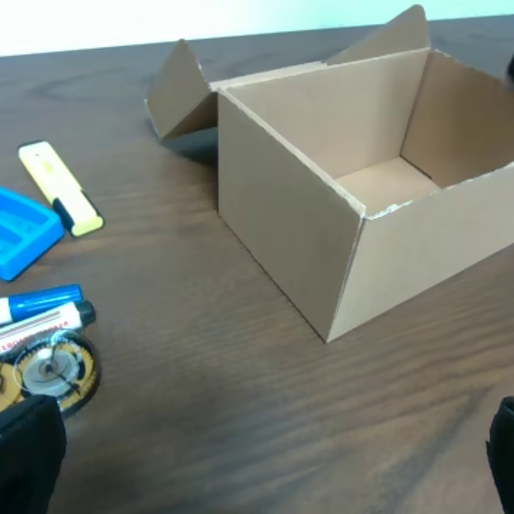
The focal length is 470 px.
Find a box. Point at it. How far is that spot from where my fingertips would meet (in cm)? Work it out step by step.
Where the fingertips would meet: at (268, 421), depth ≈ 9.5 cm
Box: at (394, 159), depth ≈ 42.9 cm
Forward = object depth - fingertip depth = 42.9 - 9.5 = 33.4 cm
Right of the fingertips ≈ 11.4 cm
Down from the fingertips ≈ -12.5 cm
Total distance = √(forward² + right² + down²) = √(33.4² + 11.4² + (-12.5)²) = 37.4 cm
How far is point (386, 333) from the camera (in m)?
0.28
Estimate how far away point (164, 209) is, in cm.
35.0
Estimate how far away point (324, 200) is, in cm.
22.9
